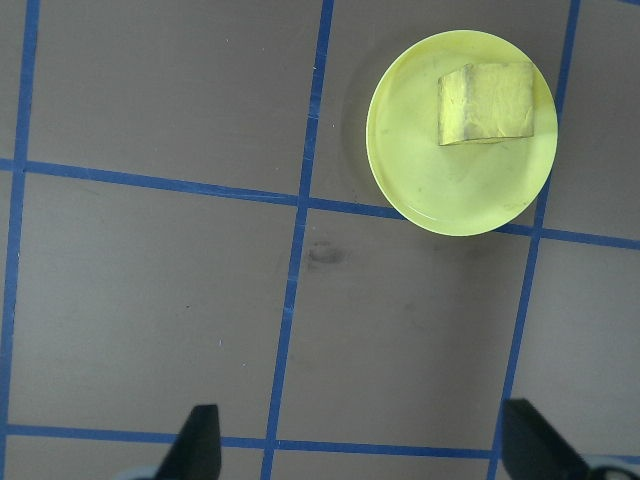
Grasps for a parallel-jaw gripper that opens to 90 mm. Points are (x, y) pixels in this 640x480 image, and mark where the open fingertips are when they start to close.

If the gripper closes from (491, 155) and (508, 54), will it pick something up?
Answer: Yes

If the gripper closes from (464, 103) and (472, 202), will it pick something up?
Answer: No

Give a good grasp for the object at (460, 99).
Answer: [[481, 59], [481, 152]]

